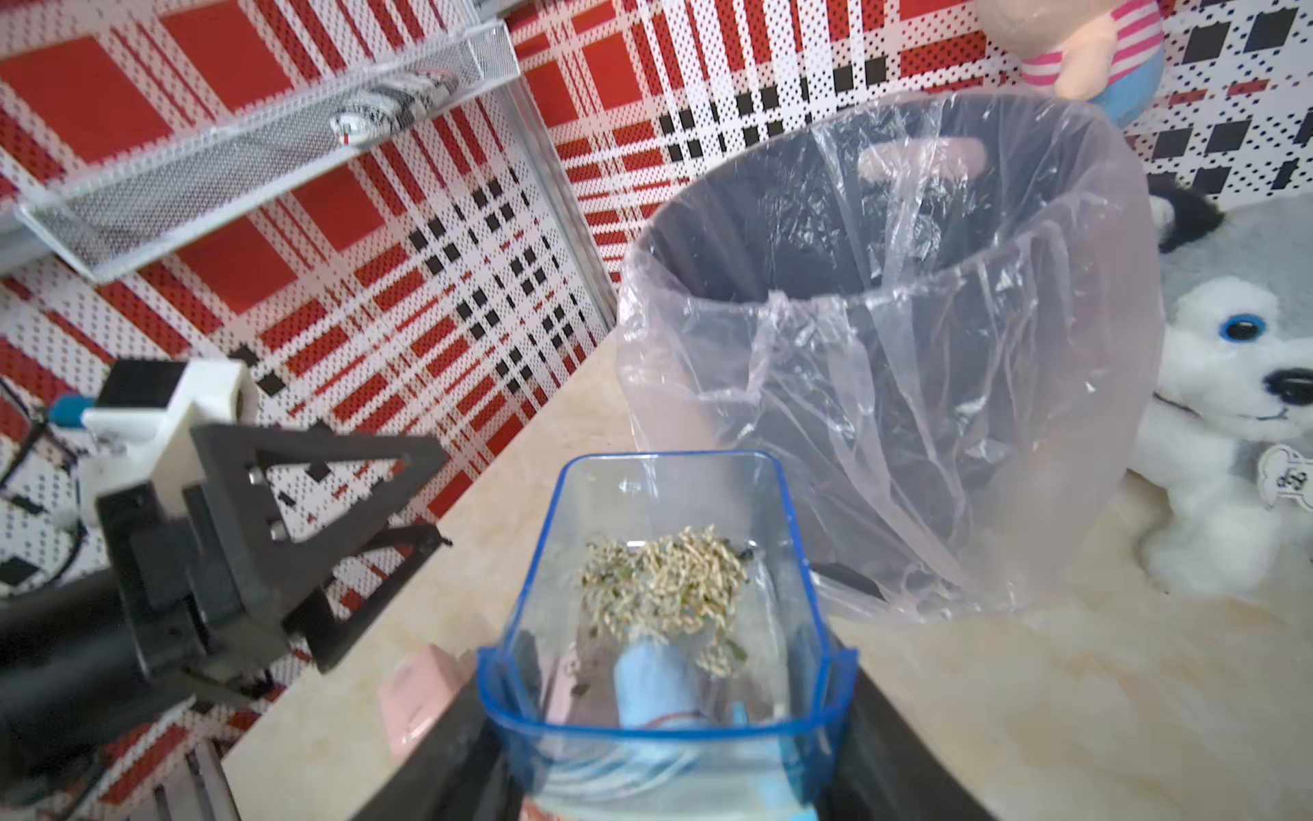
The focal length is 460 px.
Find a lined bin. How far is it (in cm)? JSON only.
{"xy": [923, 427], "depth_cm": 20.4}
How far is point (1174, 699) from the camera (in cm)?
27.9
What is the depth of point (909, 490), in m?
0.223
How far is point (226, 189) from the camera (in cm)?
41.3
